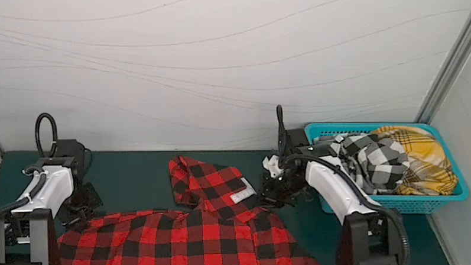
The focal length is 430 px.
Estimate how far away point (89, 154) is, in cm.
95.8
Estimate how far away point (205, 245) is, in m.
1.043
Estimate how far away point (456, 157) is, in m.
1.088
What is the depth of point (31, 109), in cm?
116.1
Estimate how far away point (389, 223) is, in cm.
71.2
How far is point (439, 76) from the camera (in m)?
1.090
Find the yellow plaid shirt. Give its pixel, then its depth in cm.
(430, 172), 105.1 cm
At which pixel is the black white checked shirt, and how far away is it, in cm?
(384, 159), 107.0 cm
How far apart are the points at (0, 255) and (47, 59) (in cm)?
60.3
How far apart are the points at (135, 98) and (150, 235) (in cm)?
36.4
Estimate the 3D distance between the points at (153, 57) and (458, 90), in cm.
75.9
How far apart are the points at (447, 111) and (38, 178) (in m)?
1.025
